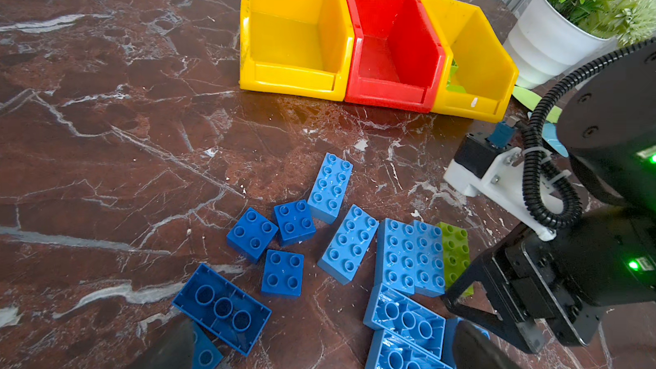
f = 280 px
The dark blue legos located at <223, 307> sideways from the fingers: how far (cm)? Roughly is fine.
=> Just about 7 centimeters to the left.
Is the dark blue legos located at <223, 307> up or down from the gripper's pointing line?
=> Move down.
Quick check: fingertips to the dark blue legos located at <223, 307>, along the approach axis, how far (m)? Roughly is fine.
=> Something like 0.08 meters.
